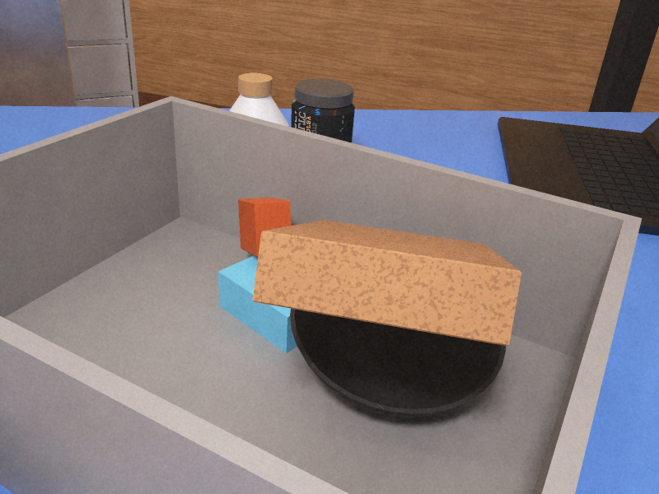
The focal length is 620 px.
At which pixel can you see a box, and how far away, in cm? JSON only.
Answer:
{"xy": [389, 279], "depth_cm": 26.6}

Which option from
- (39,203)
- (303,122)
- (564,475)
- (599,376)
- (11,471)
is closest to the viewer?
(564,475)

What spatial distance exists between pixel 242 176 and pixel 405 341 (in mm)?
211

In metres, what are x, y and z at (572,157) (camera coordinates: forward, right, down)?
(0.790, 0.311, -0.115)

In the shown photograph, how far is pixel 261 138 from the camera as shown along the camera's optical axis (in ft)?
1.695

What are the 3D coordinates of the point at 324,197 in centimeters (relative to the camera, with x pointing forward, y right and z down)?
(51.0, -0.4, -4.1)

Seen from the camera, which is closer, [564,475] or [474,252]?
[564,475]

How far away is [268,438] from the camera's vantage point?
37.5cm

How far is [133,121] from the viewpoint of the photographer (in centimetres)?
51.3

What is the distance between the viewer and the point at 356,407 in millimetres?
402

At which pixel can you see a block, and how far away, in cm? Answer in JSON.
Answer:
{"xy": [260, 220], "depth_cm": 46.8}

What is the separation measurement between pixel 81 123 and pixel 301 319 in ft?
1.810

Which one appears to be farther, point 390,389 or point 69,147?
point 69,147

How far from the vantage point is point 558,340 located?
46.1cm

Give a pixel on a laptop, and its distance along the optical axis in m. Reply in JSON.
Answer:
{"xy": [586, 165], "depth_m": 0.768}

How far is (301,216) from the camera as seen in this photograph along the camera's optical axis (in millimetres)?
532

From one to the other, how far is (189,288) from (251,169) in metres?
0.117

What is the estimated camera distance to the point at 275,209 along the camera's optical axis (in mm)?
472

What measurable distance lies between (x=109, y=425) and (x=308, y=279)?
10.1 centimetres

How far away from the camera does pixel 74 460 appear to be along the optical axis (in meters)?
0.279
